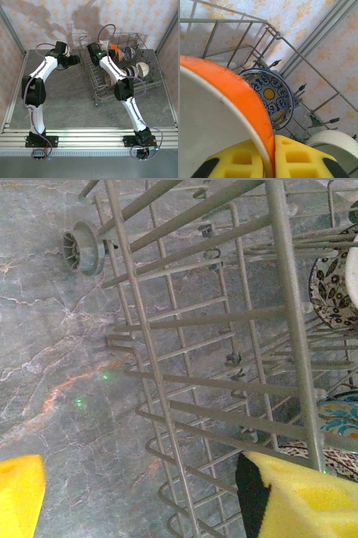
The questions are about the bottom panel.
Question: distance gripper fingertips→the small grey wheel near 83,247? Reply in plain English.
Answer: 0.15 metres in a straight line.

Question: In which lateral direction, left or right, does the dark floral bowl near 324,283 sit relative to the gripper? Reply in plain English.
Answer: right

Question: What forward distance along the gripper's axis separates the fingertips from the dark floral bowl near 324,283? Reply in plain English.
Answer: 0.26 metres or so.

